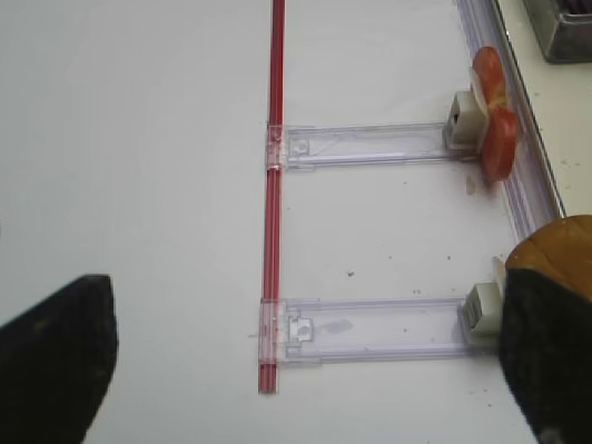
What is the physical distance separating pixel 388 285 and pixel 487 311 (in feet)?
0.24

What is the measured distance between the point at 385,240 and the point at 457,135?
0.09 metres

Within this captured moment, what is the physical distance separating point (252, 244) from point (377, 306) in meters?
0.09

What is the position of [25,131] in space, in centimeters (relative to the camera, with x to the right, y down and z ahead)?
(-21.3, -7.1, 43.2)

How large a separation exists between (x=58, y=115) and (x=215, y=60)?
133mm

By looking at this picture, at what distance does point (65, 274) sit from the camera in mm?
368

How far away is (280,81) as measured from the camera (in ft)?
1.44

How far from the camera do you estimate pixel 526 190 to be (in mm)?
372

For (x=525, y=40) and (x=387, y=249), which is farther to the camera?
(x=525, y=40)

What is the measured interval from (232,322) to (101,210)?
129 mm

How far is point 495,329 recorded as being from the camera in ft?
1.00

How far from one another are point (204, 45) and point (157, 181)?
143 mm

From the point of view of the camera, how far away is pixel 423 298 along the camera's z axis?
341 millimetres

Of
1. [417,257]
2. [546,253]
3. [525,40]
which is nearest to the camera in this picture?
[546,253]

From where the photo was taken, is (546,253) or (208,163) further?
(208,163)

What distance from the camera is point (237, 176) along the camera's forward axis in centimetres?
39.6

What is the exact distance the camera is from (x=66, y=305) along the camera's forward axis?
10.2cm

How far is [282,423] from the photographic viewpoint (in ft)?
1.03

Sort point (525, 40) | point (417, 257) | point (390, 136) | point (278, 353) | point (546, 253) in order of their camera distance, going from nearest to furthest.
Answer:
point (546, 253) → point (278, 353) → point (417, 257) → point (390, 136) → point (525, 40)

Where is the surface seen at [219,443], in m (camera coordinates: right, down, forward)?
(-0.042, 0.121, 0.311)

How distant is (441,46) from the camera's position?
44.6cm

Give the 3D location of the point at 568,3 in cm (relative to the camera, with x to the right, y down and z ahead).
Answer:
(22.5, -18.0, 43.9)

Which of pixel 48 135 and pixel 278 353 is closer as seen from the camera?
pixel 278 353
